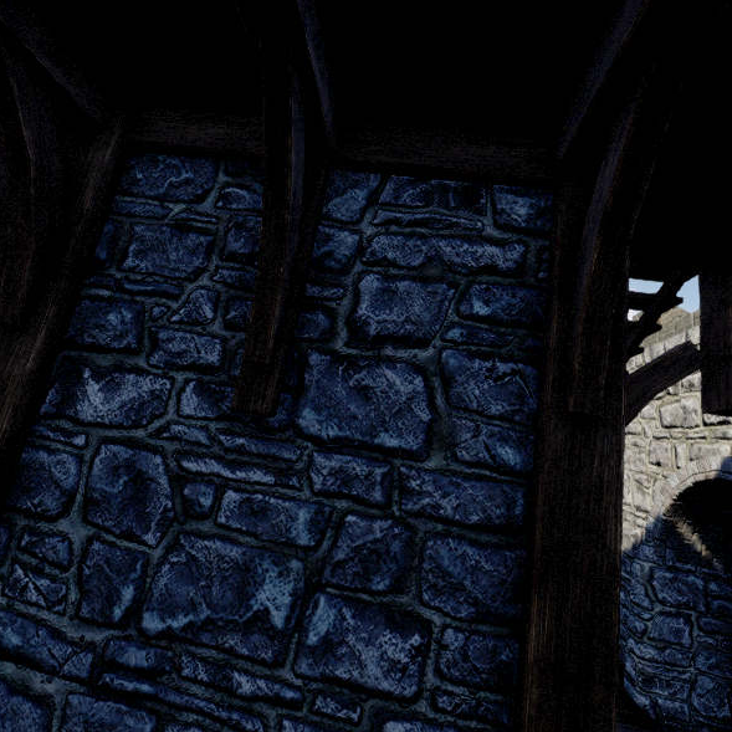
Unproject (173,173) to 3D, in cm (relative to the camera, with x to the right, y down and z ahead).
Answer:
(-120, -121, 244)

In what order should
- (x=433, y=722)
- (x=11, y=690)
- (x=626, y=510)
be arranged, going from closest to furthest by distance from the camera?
(x=433, y=722) < (x=11, y=690) < (x=626, y=510)

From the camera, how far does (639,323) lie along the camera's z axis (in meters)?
4.52

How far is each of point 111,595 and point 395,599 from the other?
4.48 ft

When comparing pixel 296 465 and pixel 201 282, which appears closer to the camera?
pixel 296 465

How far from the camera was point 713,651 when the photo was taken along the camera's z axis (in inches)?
240

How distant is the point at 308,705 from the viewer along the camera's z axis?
1.77 meters

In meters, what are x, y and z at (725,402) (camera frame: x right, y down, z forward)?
(2.76, 0.27, 3.08)

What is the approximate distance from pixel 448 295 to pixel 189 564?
1.86 meters

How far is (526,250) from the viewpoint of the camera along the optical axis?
2.13m

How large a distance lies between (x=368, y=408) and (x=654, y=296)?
153 inches

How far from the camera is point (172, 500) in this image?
6.60 feet

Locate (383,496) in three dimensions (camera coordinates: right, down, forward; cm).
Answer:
(8, 62, 193)

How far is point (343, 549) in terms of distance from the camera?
74.5 inches

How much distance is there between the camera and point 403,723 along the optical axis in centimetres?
173

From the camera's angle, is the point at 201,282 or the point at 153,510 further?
the point at 201,282

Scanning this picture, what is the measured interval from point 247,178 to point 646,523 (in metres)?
7.88

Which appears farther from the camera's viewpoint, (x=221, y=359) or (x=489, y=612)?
(x=221, y=359)

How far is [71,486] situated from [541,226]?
284 cm

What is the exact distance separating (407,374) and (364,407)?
0.27m

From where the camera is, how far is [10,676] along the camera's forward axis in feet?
6.24

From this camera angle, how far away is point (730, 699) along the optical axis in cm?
596

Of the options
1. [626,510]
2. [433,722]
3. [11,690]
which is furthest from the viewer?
[626,510]
